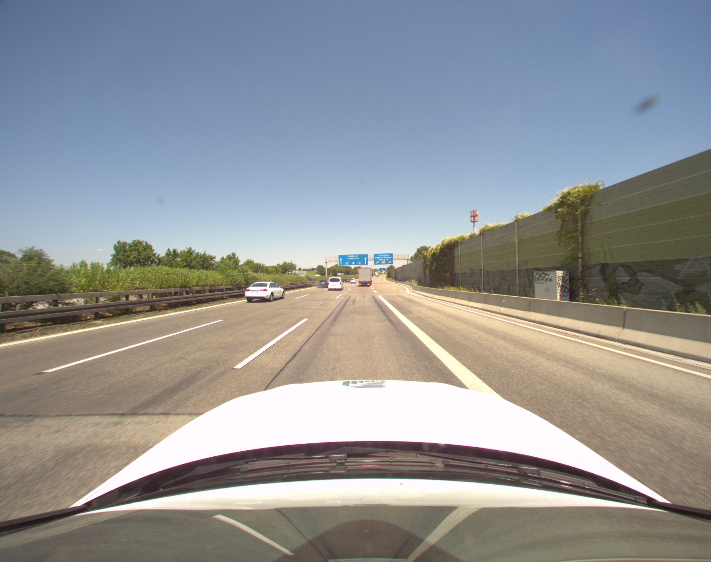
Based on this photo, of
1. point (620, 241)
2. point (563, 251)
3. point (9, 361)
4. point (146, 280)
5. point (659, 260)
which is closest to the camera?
point (9, 361)

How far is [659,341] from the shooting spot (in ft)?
18.5

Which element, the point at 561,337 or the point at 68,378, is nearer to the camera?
the point at 68,378

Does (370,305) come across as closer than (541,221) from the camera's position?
No

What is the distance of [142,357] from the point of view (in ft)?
18.1

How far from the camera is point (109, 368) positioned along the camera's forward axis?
15.8 ft

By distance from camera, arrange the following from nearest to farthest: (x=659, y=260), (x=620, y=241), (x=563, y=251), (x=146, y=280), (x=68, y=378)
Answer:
(x=68, y=378) < (x=659, y=260) < (x=620, y=241) < (x=563, y=251) < (x=146, y=280)

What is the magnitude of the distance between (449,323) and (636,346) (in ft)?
14.9

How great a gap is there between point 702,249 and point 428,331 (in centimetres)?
687

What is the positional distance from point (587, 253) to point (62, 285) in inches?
728

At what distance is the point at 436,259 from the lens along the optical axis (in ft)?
86.4

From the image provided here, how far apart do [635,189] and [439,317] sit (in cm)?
716

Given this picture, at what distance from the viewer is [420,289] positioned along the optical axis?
28.7m

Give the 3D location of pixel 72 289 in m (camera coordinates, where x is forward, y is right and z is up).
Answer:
(9.47, -10.25, -0.36)

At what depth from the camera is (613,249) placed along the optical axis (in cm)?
878

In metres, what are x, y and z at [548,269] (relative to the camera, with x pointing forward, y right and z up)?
(11.84, 8.36, 0.43)

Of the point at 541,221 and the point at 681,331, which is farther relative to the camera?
the point at 541,221

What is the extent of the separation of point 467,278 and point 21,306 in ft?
74.5

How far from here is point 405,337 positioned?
701cm

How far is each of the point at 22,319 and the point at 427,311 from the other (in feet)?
46.4

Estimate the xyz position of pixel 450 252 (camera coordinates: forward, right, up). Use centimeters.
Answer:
(2383, 810, 240)

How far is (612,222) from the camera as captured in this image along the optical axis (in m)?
8.78

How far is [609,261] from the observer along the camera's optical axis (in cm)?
892
